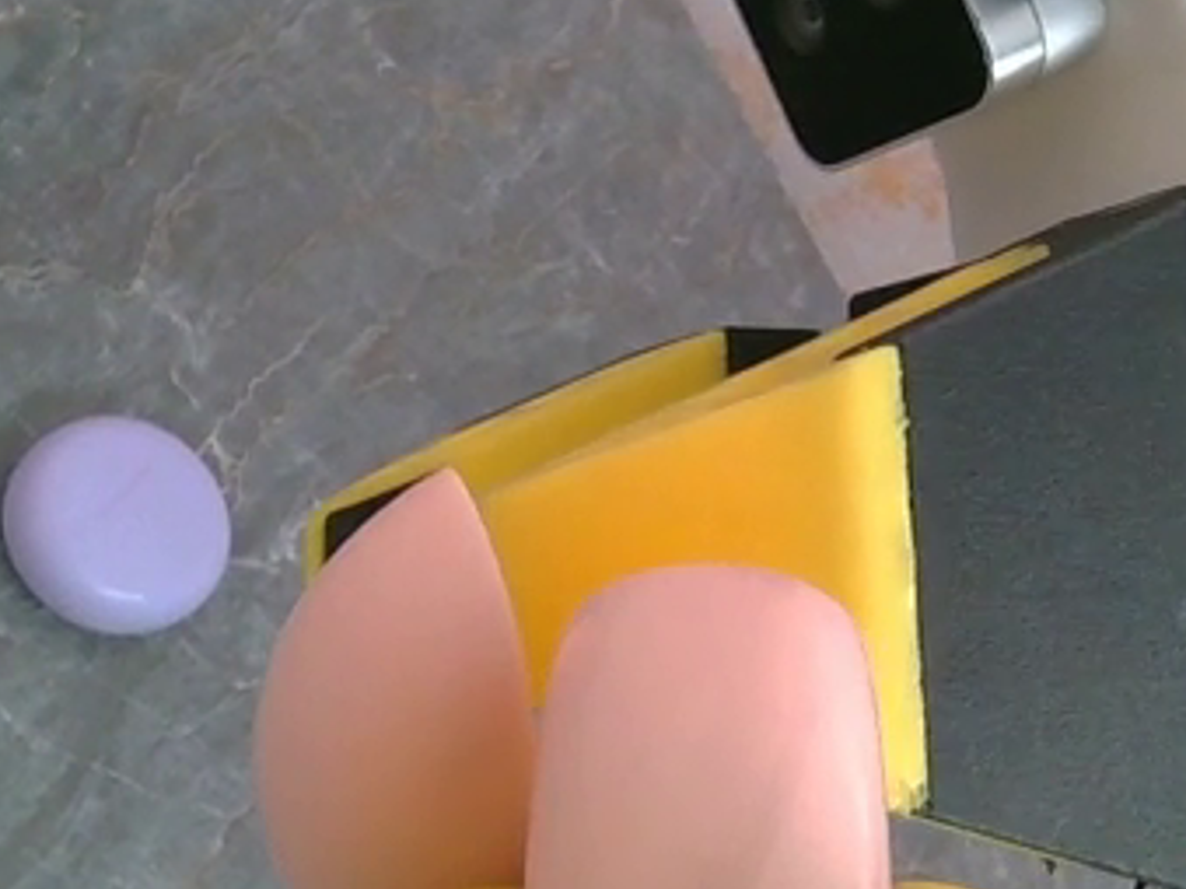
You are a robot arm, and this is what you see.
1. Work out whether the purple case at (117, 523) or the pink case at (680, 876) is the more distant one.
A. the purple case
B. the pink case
A
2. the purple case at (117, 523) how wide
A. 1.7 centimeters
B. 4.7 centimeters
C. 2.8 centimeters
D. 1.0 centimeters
B
